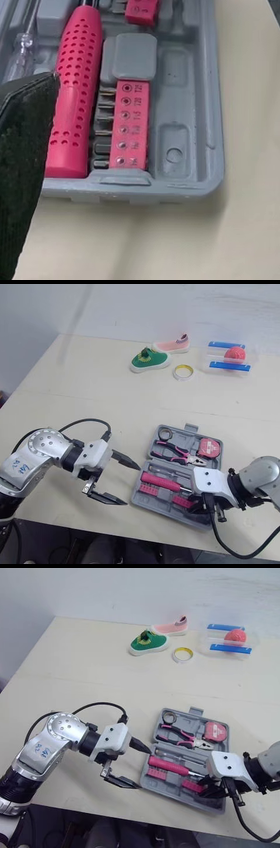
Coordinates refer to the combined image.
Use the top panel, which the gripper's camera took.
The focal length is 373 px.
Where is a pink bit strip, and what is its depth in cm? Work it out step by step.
Position in the image: (130, 124)
Opposite edges: (112, 123), (147, 125)
Span in the image = sqrt((147 - 112)^2 + (125 - 123)^2) = 35 px
Actual span: about 1.7 cm
Distance = focal length * actual span / span in the image = 373 * 1.7 / 35 = 18.1 cm
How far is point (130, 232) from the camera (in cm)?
17.4
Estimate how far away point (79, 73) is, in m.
0.182
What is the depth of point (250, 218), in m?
0.184
